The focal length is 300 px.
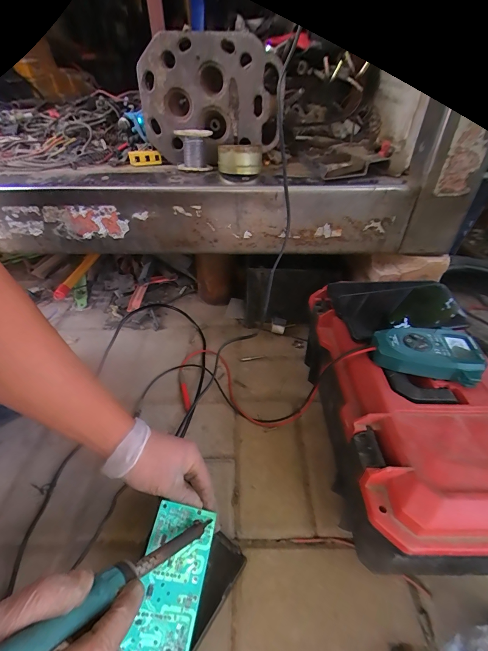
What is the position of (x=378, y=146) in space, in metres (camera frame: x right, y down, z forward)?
(0.222, -0.297, 0.503)

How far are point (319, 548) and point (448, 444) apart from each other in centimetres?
20.4

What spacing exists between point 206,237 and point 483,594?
1.826 ft

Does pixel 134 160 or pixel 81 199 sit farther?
pixel 134 160

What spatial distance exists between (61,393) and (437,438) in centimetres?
35.0

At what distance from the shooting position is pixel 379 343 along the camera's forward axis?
13.18 inches

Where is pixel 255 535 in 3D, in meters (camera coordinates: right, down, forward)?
(0.015, 0.257, 0.371)

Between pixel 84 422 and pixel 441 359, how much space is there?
1.199 ft

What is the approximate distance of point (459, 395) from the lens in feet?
1.03

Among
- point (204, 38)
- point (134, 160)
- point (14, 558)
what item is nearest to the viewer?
point (14, 558)

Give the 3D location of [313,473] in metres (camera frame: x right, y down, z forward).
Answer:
(0.098, 0.207, 0.425)

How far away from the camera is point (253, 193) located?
16.70 inches

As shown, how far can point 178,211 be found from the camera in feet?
1.45

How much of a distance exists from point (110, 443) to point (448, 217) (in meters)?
0.58

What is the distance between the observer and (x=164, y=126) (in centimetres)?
45.4

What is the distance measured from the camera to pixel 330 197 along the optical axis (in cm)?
42.3

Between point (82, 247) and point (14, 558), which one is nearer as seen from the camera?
point (14, 558)

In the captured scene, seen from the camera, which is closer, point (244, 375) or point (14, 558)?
point (14, 558)

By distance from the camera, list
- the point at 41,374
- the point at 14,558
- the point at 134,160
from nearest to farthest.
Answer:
the point at 41,374, the point at 14,558, the point at 134,160

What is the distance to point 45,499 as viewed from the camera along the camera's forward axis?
399mm

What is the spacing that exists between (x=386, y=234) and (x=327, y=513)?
403 mm

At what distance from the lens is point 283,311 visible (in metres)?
0.65

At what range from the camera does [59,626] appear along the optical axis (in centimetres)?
18.3
